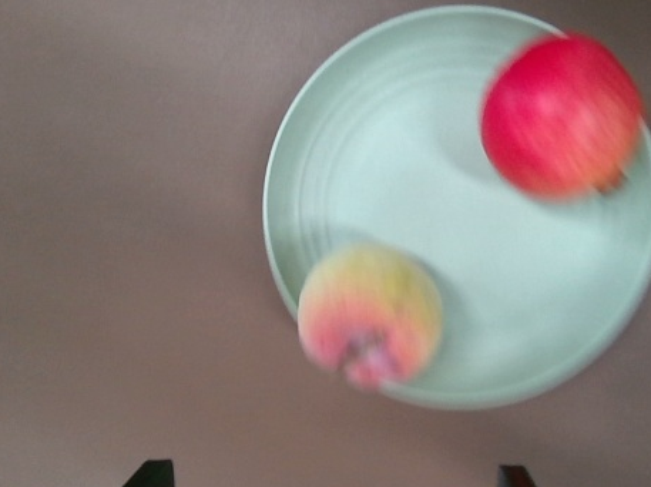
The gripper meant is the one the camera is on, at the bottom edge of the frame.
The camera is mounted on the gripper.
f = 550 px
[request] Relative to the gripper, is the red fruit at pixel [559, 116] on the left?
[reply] no
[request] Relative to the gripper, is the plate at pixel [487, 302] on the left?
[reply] no
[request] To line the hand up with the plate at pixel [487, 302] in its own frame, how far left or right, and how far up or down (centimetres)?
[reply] 8.2 cm right, then 2.2 cm up
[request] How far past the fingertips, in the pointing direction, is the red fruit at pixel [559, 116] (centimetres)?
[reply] 10.9 cm
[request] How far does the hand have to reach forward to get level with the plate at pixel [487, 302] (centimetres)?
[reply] 18.3 cm
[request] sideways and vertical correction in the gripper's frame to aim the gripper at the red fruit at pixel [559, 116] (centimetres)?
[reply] 9.8 cm right, then 12.3 cm up
